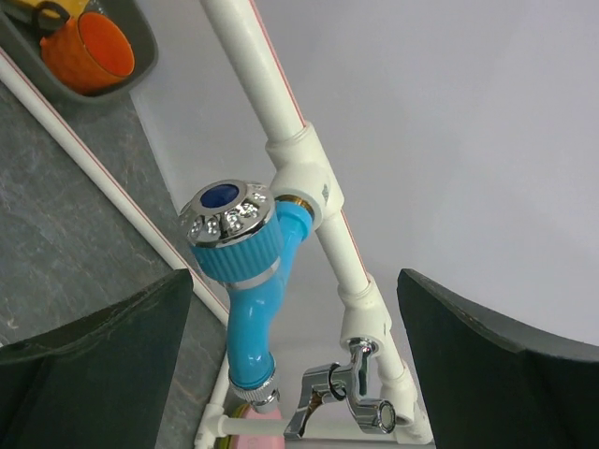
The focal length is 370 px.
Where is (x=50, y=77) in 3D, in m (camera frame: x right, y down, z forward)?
(-0.300, -0.180, 0.438)

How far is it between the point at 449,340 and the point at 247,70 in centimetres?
16.2

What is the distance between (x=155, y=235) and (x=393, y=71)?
0.450 m

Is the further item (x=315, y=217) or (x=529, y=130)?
(x=529, y=130)

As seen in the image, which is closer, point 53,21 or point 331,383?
point 331,383

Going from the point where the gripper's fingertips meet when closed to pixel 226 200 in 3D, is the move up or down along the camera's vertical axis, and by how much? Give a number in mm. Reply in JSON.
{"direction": "up", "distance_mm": 30}

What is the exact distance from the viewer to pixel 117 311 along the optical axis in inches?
3.94

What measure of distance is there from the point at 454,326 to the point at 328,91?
533 mm

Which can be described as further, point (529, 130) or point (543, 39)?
point (529, 130)

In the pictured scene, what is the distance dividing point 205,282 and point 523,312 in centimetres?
57.2

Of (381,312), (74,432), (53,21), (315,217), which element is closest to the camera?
(74,432)

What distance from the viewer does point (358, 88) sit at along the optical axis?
21.99 inches

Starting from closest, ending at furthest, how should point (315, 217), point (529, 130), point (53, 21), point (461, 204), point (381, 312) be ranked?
point (315, 217) → point (381, 312) → point (53, 21) → point (529, 130) → point (461, 204)

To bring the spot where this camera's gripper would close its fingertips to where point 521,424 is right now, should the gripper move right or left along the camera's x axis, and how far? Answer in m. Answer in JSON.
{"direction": "right", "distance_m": 0.045}

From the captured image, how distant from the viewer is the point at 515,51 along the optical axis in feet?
1.590

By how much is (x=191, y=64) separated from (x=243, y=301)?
0.578 meters

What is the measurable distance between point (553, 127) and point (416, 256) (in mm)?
274

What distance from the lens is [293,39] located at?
56.0 centimetres

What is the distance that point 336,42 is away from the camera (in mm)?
544

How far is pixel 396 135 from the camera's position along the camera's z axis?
22.34 inches

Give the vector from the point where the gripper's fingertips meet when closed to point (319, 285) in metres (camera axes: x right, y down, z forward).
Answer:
(0.044, 0.095, 0.555)

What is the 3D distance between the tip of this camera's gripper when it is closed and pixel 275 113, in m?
0.106

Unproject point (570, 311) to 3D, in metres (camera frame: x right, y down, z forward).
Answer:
(0.441, 0.138, 0.585)

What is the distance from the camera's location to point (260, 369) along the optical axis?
164 millimetres

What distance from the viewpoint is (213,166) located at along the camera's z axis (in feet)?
2.219

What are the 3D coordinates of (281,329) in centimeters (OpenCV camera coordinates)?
(-3.5, 21.9, 76.7)

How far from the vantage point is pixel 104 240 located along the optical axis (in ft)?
1.746
